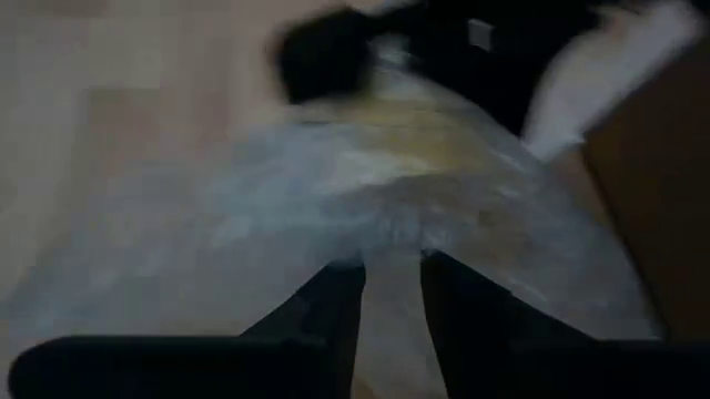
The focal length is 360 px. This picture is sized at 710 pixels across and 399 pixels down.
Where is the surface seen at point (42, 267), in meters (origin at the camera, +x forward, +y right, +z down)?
(0.171, -0.150, 0.032)

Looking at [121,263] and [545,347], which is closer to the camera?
[545,347]

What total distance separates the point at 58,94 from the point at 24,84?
0.019 metres

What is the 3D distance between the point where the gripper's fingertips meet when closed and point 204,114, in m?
0.189

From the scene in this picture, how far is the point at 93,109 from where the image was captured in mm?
223

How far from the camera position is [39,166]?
196 mm

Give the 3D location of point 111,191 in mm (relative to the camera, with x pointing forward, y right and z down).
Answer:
(199, -136, -5)

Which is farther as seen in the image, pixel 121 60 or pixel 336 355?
pixel 121 60

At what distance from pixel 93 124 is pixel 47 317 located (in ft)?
0.382

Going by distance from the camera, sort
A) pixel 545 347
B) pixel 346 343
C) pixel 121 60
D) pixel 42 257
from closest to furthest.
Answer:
pixel 545 347 < pixel 346 343 < pixel 42 257 < pixel 121 60

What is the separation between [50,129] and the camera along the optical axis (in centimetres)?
20.9

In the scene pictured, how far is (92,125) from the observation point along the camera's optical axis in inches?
8.56

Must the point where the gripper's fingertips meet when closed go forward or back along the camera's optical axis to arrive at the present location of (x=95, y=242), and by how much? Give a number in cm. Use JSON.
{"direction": "forward", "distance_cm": 7.4}

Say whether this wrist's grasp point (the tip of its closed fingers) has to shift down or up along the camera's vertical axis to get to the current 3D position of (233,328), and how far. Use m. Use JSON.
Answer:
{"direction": "down", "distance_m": 0.042}

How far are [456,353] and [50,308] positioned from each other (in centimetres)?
18.4

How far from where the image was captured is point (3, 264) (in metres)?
0.168

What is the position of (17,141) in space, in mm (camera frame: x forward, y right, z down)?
(201, -191, -34)

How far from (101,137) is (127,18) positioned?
0.382ft

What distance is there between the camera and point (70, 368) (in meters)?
0.034

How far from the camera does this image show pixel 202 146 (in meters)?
0.227

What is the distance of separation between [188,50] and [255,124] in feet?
0.285

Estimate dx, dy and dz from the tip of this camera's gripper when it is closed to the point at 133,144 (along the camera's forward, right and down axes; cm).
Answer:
(10.8, -14.6, -5.3)

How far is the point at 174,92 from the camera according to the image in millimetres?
245

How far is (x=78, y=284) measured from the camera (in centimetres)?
17.1

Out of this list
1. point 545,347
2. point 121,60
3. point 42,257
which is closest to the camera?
point 545,347

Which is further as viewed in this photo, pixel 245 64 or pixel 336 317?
pixel 245 64
